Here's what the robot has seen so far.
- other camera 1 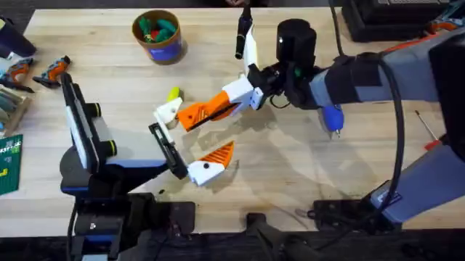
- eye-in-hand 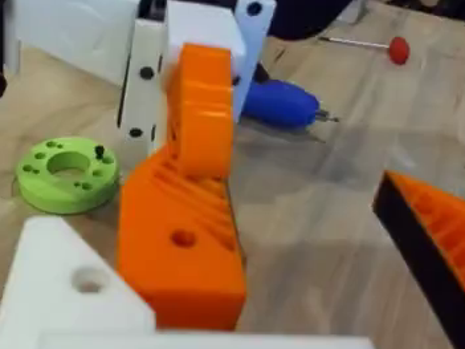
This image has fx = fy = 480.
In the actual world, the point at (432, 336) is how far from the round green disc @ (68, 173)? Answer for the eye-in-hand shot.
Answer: Approx. 312mm.
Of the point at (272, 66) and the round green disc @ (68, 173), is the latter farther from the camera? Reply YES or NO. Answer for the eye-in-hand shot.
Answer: NO.
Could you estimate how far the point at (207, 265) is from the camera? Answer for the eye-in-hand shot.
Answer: Approx. 147mm.
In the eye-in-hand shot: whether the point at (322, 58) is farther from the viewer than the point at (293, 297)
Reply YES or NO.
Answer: YES.
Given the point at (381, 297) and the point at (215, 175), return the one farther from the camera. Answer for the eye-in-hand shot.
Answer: The point at (381, 297).
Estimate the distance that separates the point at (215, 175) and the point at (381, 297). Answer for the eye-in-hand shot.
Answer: Approx. 247mm.
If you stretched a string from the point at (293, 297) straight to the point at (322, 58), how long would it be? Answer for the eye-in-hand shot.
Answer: Approx. 427mm.
